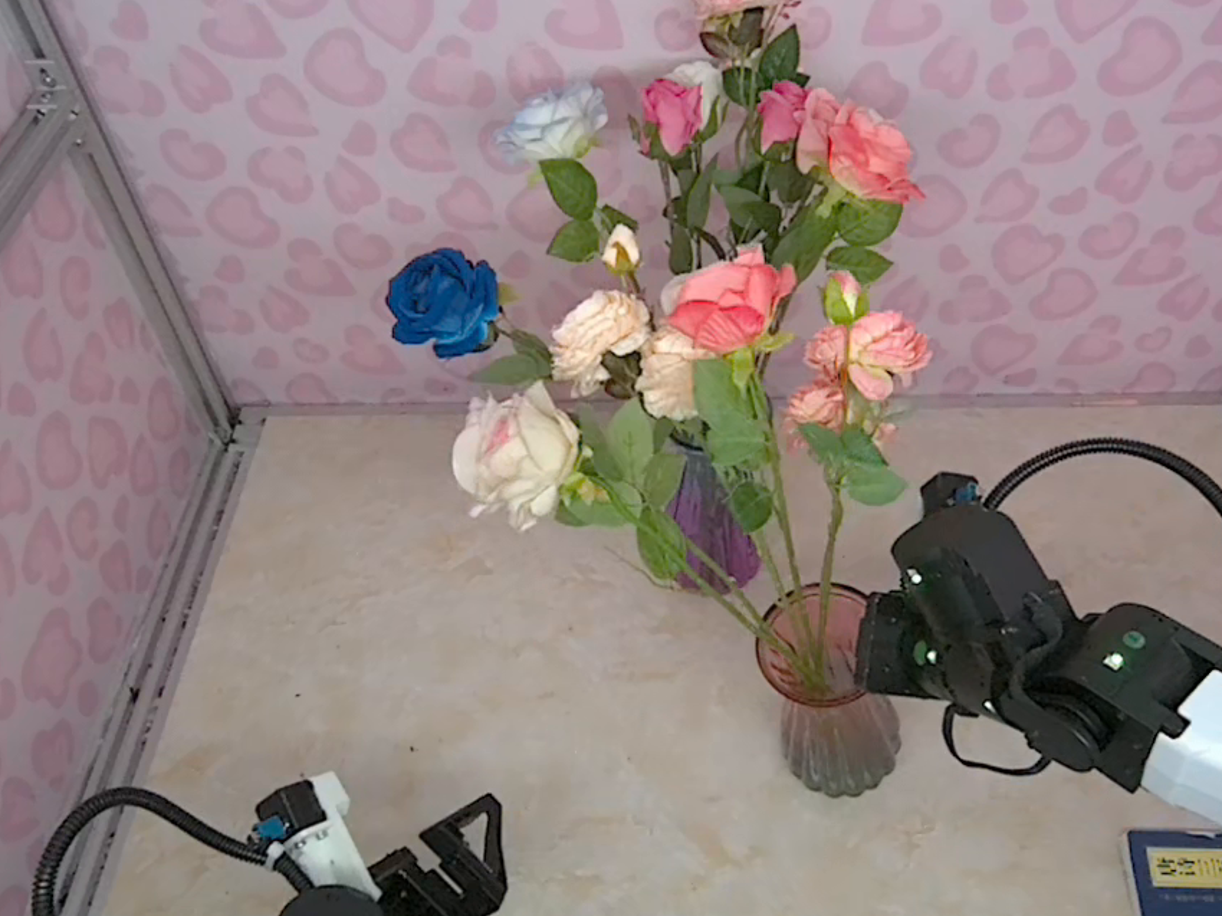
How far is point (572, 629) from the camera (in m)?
1.044
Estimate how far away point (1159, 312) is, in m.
1.181
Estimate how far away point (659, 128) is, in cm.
82.8
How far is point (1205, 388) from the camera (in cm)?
126.3
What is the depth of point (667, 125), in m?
0.826
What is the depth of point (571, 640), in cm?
104.2
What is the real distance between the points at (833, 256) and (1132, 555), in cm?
51.2
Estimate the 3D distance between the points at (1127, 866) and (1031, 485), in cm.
39.3
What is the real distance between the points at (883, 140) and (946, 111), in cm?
29.2
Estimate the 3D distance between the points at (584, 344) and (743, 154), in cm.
29.2
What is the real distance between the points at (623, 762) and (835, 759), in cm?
19.9
